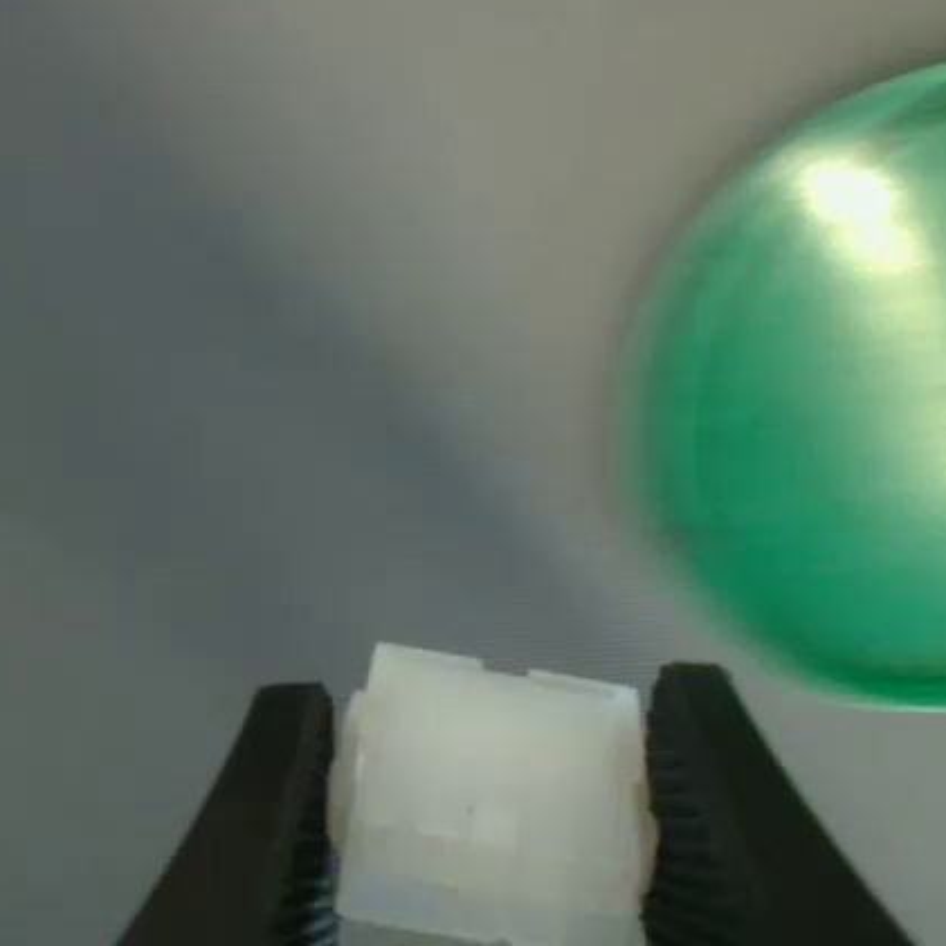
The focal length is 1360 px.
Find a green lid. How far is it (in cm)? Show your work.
Location: (884, 419)
Opposite edges: (881, 86), (881, 697)
Apparent span = 697 - 86 = 611 px
Real span ≈ 8.3 cm
Distance = focal length · real span / apparent span = 1360 · 8.3 / 611 = 18.5 cm
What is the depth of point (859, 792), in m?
0.200
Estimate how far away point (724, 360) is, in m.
0.180
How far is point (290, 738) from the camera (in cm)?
10.7
